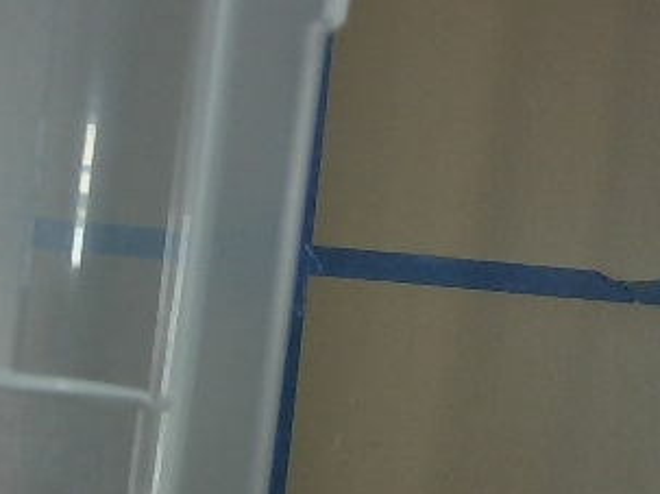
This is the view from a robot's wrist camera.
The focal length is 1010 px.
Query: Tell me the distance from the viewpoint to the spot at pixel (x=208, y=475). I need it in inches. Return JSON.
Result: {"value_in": 13.4}
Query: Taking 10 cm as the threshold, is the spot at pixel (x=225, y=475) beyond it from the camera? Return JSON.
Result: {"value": true}
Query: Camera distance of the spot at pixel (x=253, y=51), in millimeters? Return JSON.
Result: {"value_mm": 321}
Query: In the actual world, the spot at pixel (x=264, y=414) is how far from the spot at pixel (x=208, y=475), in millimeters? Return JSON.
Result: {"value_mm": 28}
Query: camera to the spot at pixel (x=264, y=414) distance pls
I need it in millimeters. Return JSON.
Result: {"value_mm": 338}
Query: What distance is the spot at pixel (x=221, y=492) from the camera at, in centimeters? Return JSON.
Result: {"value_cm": 34.0}
